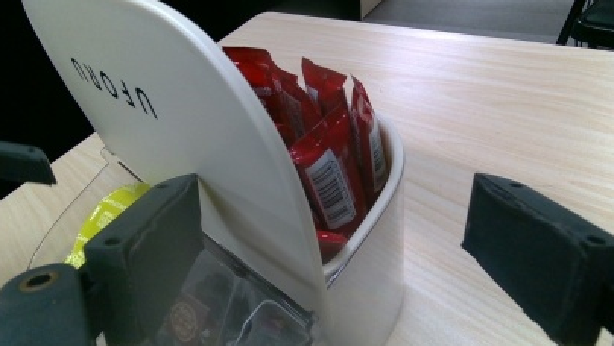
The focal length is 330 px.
[INFO] camera range to the spot at (224, 313): 131 mm
[INFO] the spot at (456, 73) observed depth: 350 mm
[INFO] the spot at (473, 330) vs the spot at (567, 78) farther: the spot at (567, 78)
